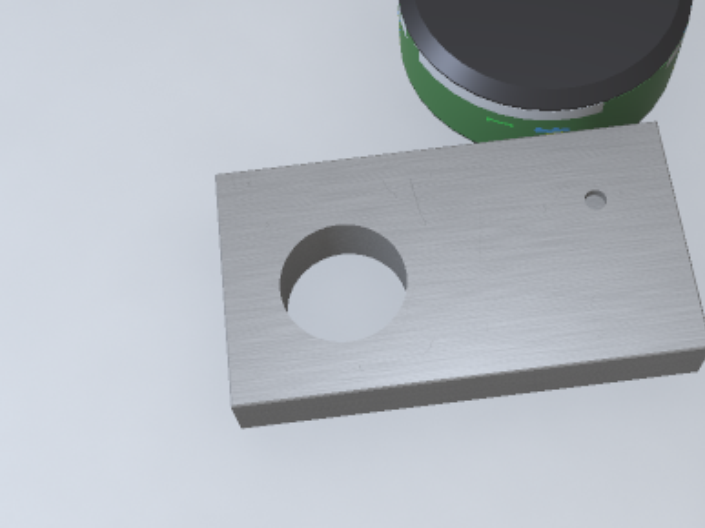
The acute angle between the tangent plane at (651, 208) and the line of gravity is 90°.
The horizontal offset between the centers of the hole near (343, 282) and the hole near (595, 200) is 0.07 meters.
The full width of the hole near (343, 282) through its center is 0.03 meters.
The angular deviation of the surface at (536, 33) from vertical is 90°.
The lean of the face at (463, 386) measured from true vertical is 1°.
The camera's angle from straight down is 24°.
